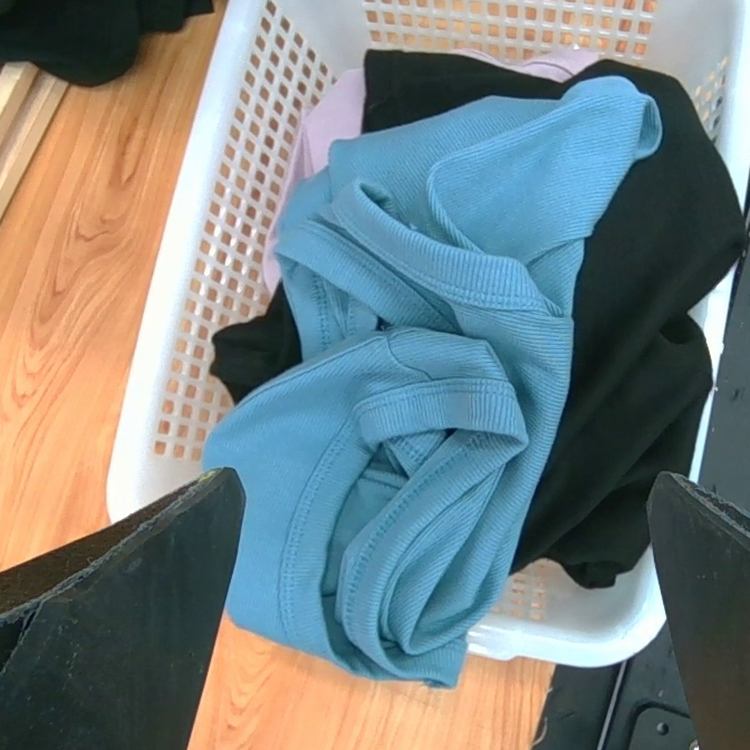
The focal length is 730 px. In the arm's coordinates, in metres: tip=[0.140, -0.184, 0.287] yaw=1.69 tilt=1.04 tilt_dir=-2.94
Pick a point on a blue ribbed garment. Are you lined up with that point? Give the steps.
Blue ribbed garment: at (386, 445)
Where the gripper would land if lowered straight down: (494, 505)
Error right in the image ≈ -0.047 m
Error up in the image ≈ 0.026 m
Image right, in the arm's axes = (cos(yaw), sin(yaw)) = (cos(1.69), sin(1.69)) = (-0.119, 0.993)
Image up, in the arm's axes = (-sin(yaw), cos(yaw)) = (-0.993, -0.119)
Move = error right * image right + error up * image up = -0.047 * (-0.119, 0.993) + 0.026 * (-0.993, -0.119) = (-0.020, -0.050) m
Goal = tip + move = (0.140, -0.184) + (-0.020, -0.050) = (0.120, -0.234) m
Distance to move = sqrt((-0.020)^2 + (-0.050)^2) = 0.054 m
Lined up (within 0.02 m)? 0.054 >= 0.02, so no
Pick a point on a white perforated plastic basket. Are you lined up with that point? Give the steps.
White perforated plastic basket: at (297, 35)
Where the gripper would land if lowered straight down: (494, 505)
Error right in the image ≈ -0.117 m
Error up in the image ≈ 0.265 m
Image right, in the arm's axes = (cos(yaw), sin(yaw)) = (cos(1.69), sin(1.69)) = (-0.119, 0.993)
Image up, in the arm's axes = (-sin(yaw), cos(yaw)) = (-0.993, -0.119)
Move = error right * image right + error up * image up = -0.117 * (-0.119, 0.993) + 0.265 * (-0.993, -0.119) = (-0.249, -0.148) m
Goal = tip + move = (0.140, -0.184) + (-0.249, -0.148) = (-0.109, -0.332) m
Distance to move = sqrt((-0.249)^2 + (-0.148)^2) = 0.290 m
Lined up (within 0.02 m)? 0.290 >= 0.02, so no
